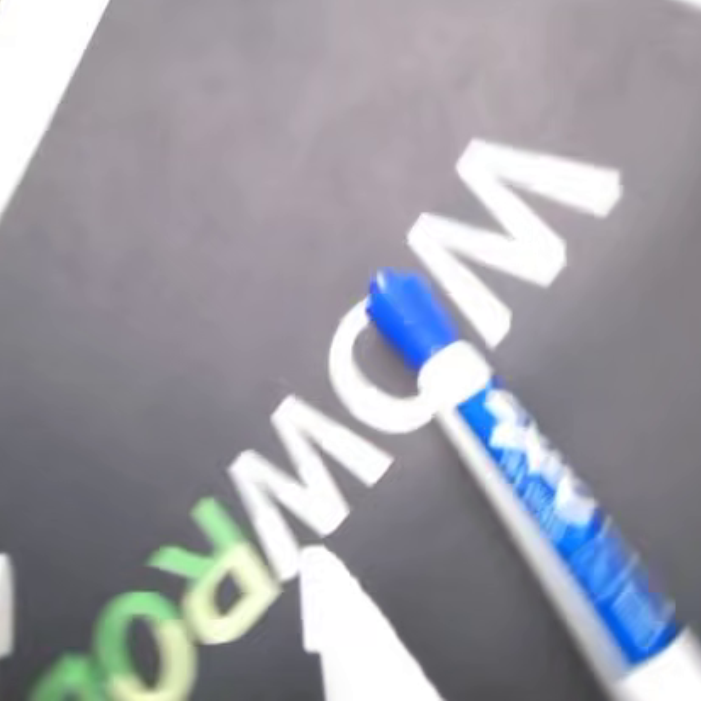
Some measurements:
A gripper closing on the blue cap needs an opening of about 1.8 cm.
Measured from the camera, the blue cap is 16.4 cm away.
End to end, the blue cap spans about 2.9 cm.
